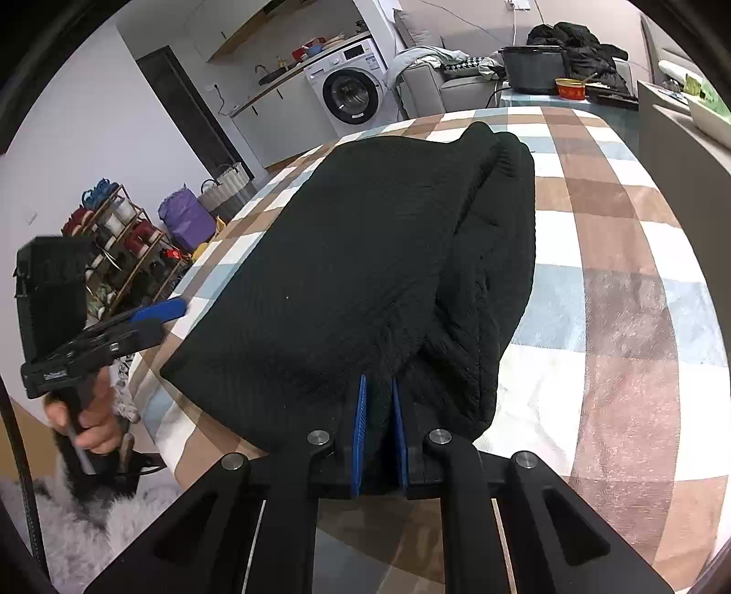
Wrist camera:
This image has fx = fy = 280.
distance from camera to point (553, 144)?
Roughly 26.8 centimeters from the viewpoint.

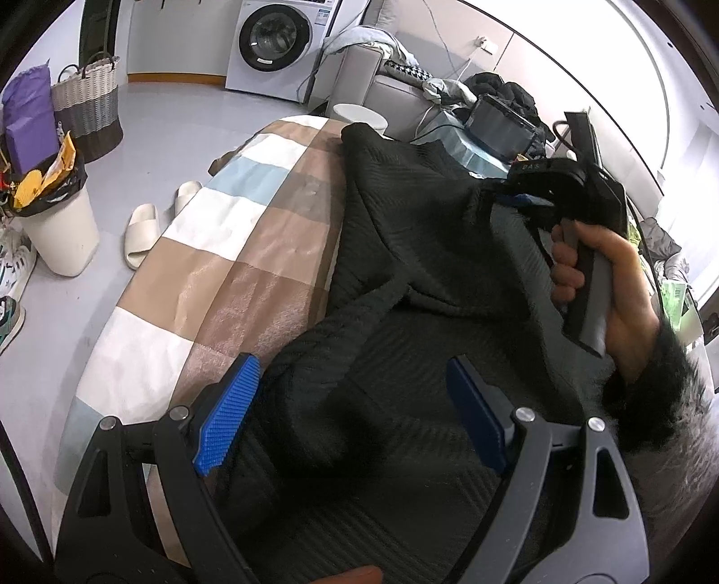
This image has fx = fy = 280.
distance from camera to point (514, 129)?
Roughly 92.2 centimeters from the viewpoint.

